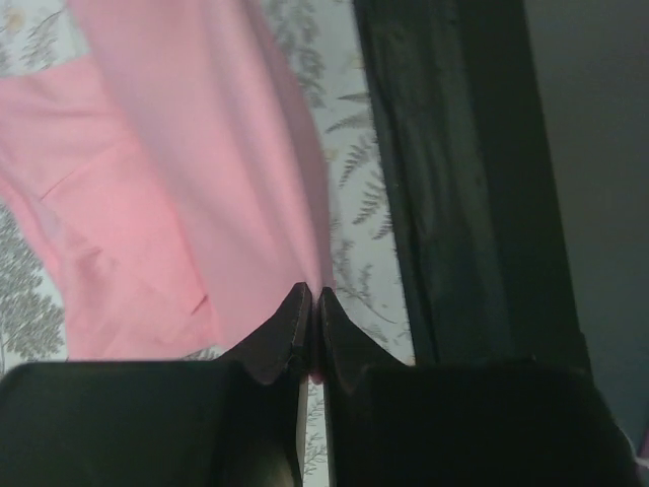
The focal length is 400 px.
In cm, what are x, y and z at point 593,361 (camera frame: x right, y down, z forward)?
(22.8, 9.4, 32.3)

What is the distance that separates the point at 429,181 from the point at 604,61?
17.7 centimetres

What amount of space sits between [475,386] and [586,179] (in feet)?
1.183

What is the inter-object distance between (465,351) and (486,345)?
1.7cm

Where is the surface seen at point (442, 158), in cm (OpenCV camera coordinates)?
(9.8, -6.9, 31.0)

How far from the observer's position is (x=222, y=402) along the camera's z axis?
3.1cm

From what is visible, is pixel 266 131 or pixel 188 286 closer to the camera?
pixel 266 131

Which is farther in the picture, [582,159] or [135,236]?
[582,159]

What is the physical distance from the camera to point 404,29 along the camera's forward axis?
0.305 m

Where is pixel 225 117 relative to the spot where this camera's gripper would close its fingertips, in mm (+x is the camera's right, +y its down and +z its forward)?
(-51, -92, 77)

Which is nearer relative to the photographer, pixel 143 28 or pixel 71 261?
pixel 143 28

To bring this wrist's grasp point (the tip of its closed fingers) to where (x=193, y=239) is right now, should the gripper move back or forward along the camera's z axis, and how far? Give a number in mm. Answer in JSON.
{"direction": "forward", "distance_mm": 128}

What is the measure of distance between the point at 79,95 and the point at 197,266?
0.499 feet

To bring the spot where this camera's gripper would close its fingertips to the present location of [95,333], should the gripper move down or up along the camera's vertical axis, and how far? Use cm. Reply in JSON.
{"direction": "down", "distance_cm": 4.5}

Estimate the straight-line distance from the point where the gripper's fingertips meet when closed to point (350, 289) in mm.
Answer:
159

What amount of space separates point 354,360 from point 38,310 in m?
0.298

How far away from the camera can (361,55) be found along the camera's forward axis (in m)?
0.303

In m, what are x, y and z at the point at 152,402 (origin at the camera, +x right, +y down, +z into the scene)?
(-0.013, 0.012, 0.031)

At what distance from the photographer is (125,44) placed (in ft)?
0.893

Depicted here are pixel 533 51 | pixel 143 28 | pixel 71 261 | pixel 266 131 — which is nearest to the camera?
pixel 266 131

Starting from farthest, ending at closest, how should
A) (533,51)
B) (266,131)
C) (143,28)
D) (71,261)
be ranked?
(533,51)
(71,261)
(143,28)
(266,131)

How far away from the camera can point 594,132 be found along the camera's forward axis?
12.58 inches

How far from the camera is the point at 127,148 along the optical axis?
0.944 ft

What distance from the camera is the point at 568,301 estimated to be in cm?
32.1

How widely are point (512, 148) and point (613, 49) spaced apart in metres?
0.118

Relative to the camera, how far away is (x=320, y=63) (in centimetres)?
30.0

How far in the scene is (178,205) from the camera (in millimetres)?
278
